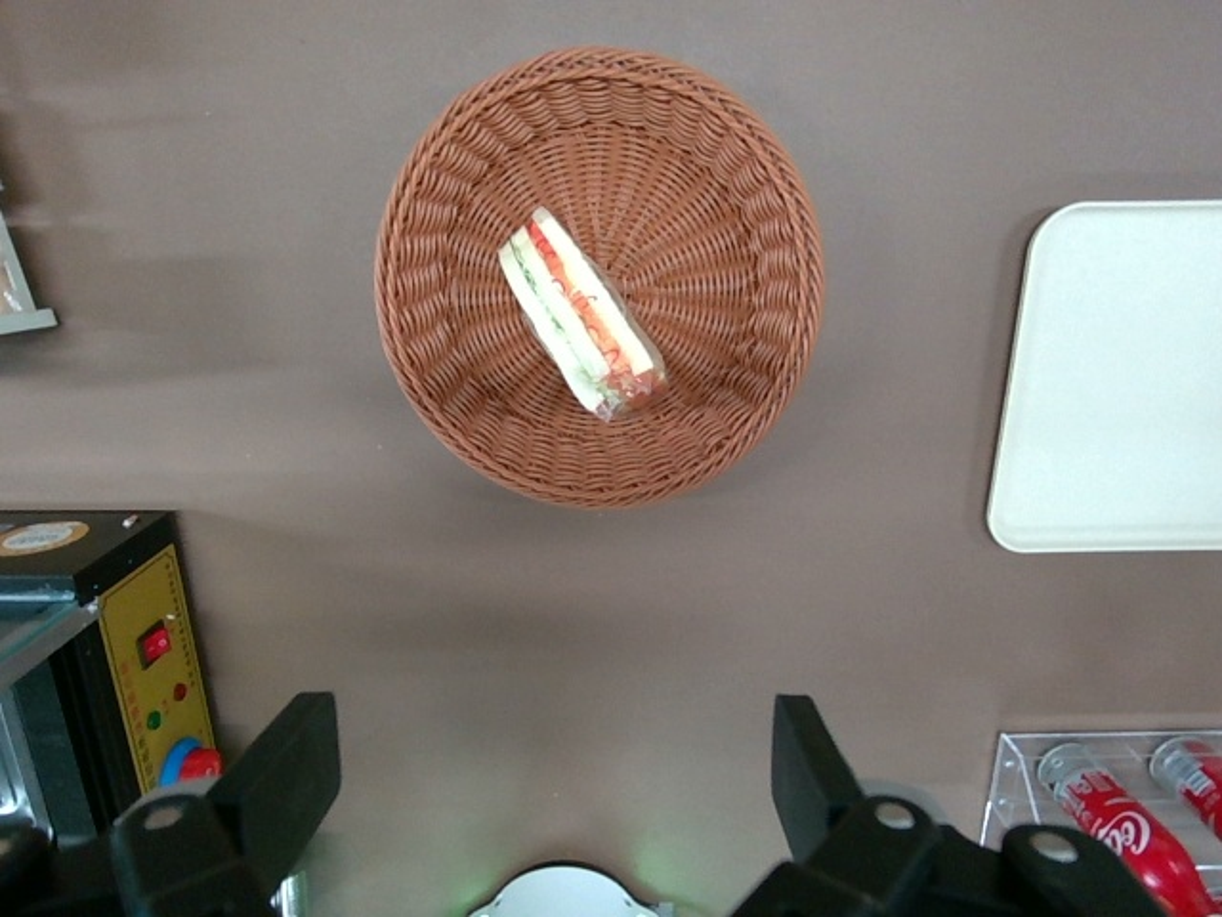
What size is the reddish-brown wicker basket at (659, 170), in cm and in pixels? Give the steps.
Real size ≈ 29.2 cm
Opposite edges: (599, 48), (599, 507)
Size in pixels = 507 - 48 = 459 px
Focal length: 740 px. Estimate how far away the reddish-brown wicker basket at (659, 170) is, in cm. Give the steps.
Distance from the camera = focal length × real size / size in pixels = 740 × 29.2 / 459 = 47.1 cm
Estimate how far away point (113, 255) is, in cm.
52.7
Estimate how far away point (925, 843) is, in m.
0.099
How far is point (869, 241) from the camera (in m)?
0.525
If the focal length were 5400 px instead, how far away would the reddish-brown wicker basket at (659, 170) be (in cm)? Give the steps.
Distance from the camera = focal length × real size / size in pixels = 5400 × 29.2 / 459 = 343.5 cm
